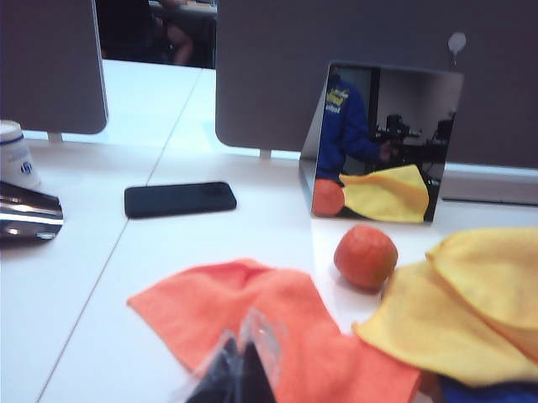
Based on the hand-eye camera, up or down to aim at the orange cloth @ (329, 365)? down
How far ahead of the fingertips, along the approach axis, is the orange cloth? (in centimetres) 16 centimeters
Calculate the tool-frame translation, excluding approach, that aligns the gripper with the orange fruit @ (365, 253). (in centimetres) right by 11 centimeters / down by 18 centimeters
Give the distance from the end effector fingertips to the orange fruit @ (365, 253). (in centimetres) 35 centimeters
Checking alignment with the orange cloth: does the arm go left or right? right
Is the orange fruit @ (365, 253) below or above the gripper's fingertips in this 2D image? above
